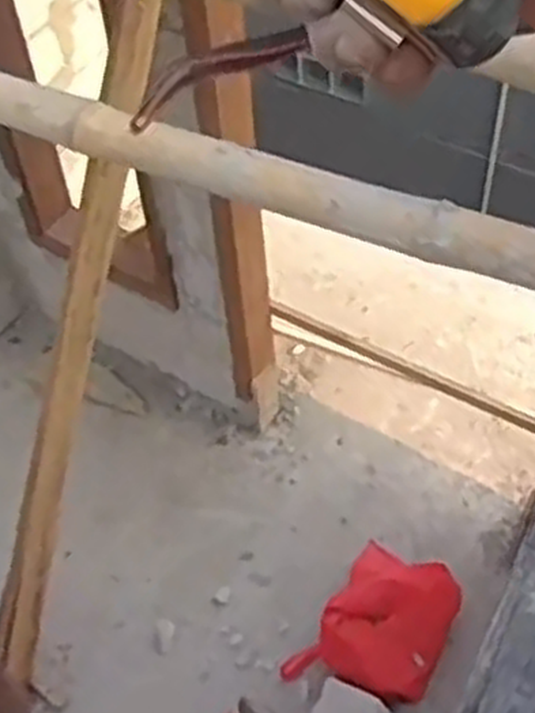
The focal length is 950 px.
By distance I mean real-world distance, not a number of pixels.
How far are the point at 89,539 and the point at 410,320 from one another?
1.041 m

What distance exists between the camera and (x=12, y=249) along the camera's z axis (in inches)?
101.13

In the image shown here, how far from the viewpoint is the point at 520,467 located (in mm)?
2440

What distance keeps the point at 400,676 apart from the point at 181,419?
0.838 meters

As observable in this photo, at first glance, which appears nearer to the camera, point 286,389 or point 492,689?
point 492,689

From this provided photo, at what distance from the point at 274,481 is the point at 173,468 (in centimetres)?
25.5

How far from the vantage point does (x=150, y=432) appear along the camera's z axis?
2.468 m

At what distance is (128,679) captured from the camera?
7.221 ft

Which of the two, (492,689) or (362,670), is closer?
(492,689)

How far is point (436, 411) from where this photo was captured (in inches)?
101.04

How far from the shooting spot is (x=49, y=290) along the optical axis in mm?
2699

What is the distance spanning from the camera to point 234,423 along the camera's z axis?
101.36 inches

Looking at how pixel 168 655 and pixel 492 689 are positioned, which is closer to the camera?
pixel 492 689

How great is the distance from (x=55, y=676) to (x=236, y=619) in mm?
406

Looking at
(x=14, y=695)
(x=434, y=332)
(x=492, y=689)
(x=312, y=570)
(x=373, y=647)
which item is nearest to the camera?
(x=492, y=689)

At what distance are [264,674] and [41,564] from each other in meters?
0.542

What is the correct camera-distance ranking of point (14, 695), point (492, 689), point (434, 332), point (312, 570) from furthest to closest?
point (434, 332) → point (312, 570) → point (14, 695) → point (492, 689)

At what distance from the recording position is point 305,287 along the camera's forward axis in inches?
109.87

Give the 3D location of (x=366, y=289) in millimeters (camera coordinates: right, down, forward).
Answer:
(288, -195, 2751)

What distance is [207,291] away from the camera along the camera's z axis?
220.2 centimetres

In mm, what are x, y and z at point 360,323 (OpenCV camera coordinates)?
(269, -97, 2766)

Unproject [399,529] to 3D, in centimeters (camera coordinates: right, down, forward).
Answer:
(33.1, 42.8, 242.5)

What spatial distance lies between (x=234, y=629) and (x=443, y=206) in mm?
1600
